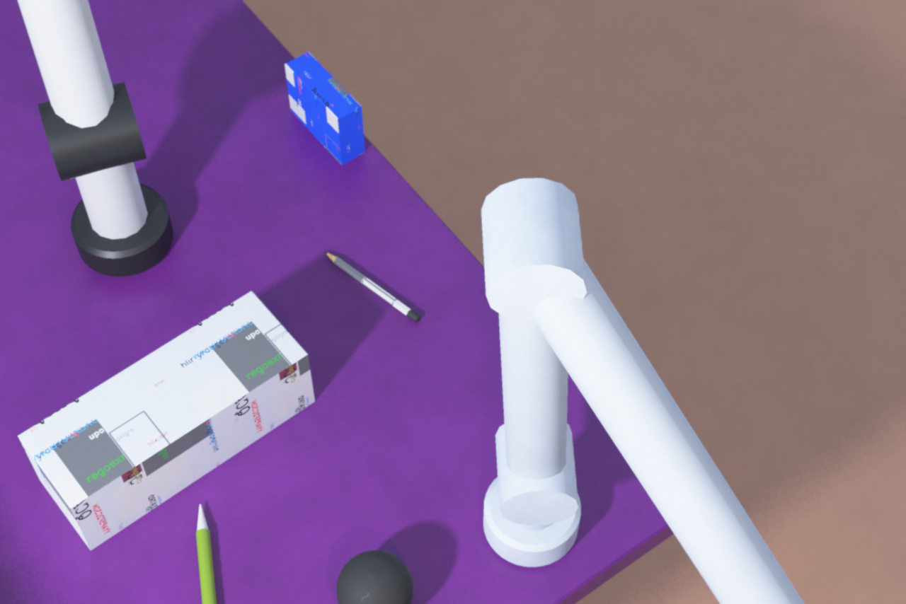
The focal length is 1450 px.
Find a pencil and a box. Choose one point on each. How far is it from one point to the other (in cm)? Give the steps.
Pencil: pixel (375, 288), depth ≈ 124.3 cm
Box: pixel (325, 108), depth ≈ 128.7 cm
Offset in the image plane ≈ 16.6 cm
Depth offset = 128.7 - 124.3 = 4.4 cm
Distance = √(offset in the image plane² + depth offset²) = √(16.6² + 4.4²) = 17.2 cm
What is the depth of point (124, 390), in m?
1.107
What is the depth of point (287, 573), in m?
1.102
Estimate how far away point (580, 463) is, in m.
1.156
